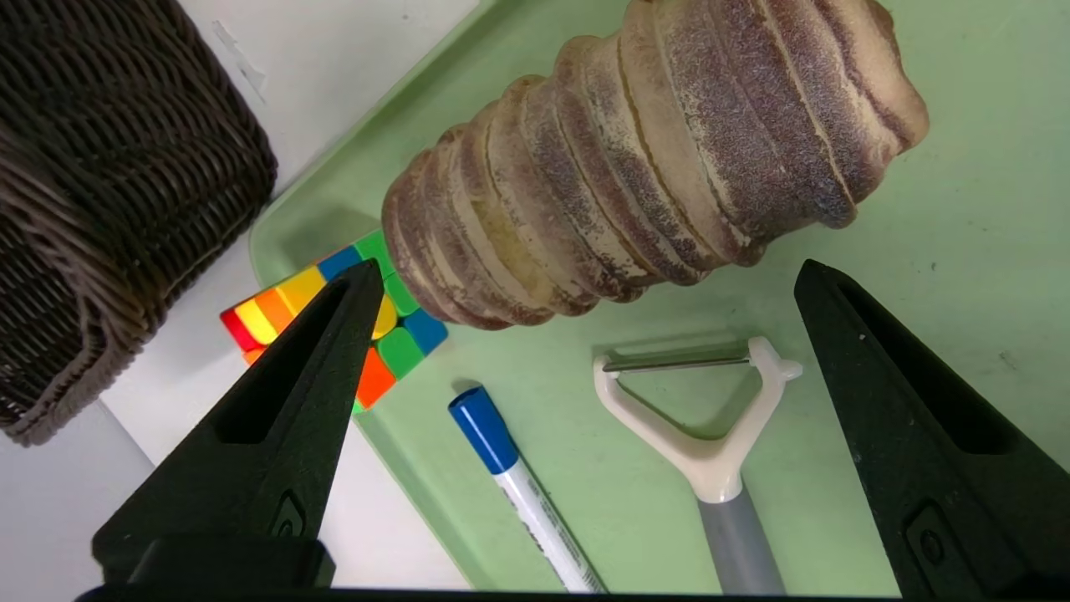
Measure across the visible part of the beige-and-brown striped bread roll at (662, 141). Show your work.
Physical size ~ 13.8 cm
Edge pixels: (384, 232), (902, 64)
Size in pixels = sqrt((902 - 384)**2 + (232 - 64)**2) = 545 px
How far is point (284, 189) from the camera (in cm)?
25.1
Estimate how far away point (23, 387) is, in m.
0.344
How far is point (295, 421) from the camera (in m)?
0.077
